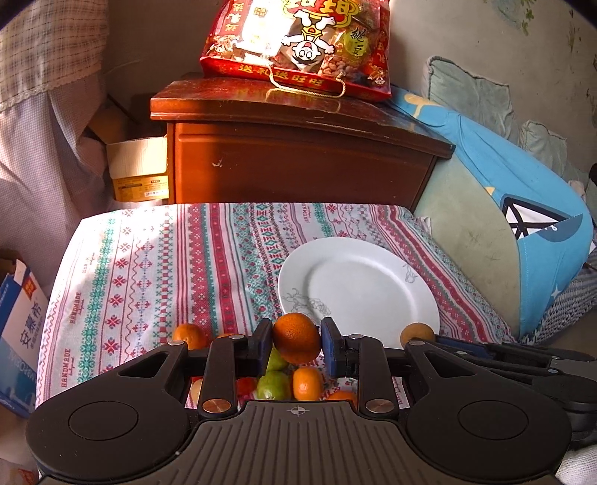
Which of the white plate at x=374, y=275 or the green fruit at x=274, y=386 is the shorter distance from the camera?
green fruit

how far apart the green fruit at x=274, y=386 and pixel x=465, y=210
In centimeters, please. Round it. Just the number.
41

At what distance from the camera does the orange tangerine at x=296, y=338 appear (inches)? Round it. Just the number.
5

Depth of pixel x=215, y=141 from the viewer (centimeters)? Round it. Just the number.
35

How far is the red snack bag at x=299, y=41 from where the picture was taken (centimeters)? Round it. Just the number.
41

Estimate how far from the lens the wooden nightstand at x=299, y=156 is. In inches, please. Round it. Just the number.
16

